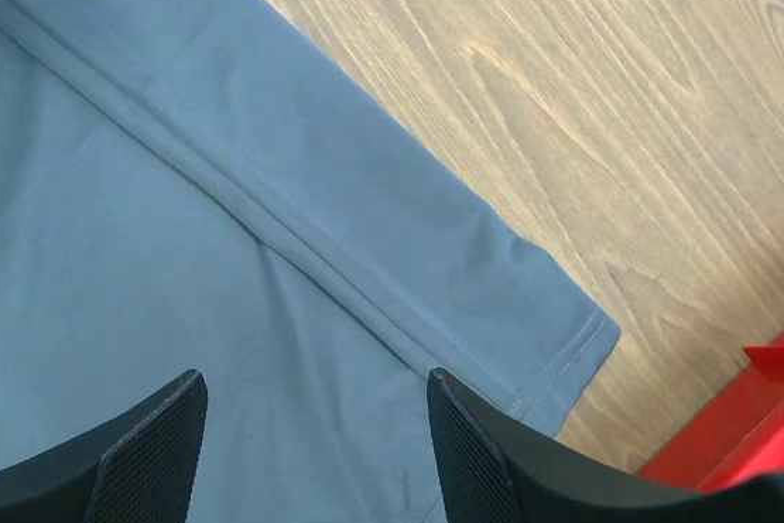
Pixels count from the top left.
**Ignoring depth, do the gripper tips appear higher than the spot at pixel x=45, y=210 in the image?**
No

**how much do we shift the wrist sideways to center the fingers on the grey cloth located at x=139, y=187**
Left 0.087 metres

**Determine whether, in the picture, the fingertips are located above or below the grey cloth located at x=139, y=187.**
Below

